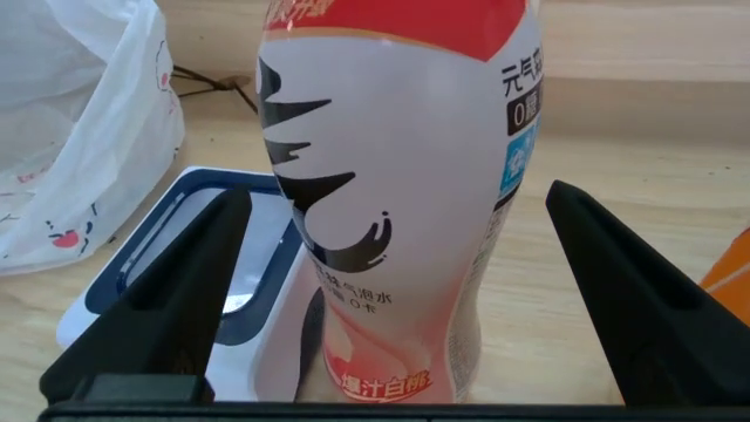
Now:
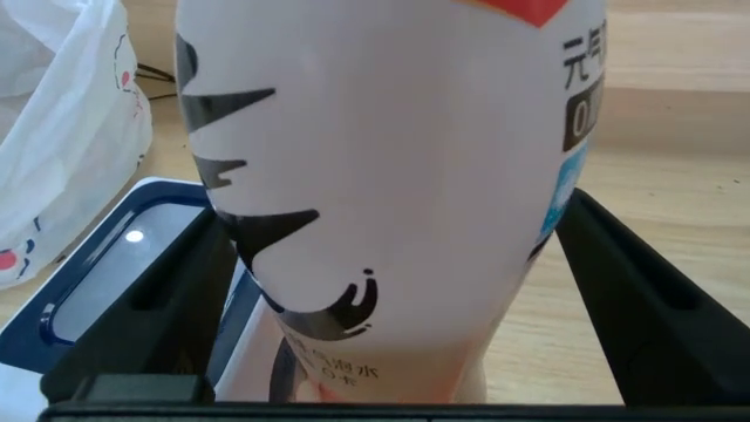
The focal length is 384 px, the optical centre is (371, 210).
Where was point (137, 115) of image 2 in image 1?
[172, 112]
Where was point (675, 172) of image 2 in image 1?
[669, 160]
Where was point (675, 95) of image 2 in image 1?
[676, 86]
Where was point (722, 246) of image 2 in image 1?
[707, 227]
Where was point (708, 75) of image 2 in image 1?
[708, 66]
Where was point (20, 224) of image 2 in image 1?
[81, 208]
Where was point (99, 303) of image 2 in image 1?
hidden
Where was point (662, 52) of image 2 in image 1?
[663, 45]
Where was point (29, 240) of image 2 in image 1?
[89, 222]
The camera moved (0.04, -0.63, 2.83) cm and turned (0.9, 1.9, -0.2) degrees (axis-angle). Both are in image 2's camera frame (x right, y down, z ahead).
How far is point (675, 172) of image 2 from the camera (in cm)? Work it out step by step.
Match in image 1: (669, 160)
Lens distortion: small
With the camera's turn undone = (669, 160) rotated by (-0.9, -1.9, 0.2) degrees = (649, 168)
Shift in x = 649 − 675 = -26 px
Pixels from centre = 649 − 371 = 278 px
Depth = (focal length × move right − pixels from centre × move ahead) / shift = (384 × 0.04 − 278 × 2.83) / (-26) = (15.36 − 786.74) / (-26) = -771.38 / (-26) = 29.7 cm
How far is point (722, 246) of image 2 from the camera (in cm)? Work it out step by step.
Match in image 1: (707, 227)
Lens distortion: small
With the camera's turn undone = (707, 227) rotated by (-0.9, -1.9, 0.2) degrees = (685, 234)
Shift in x = 685 − 722 = -37 px
Pixels from centre = 685 − 371 = 314 px
Depth = (focal length × move right − pixels from centre × move ahead) / shift = (384 × 0.04 − 314 × 2.83) / (-37) = (15.36 − 888.62) / (-37) = -873.26 / (-37) = 23.6 cm
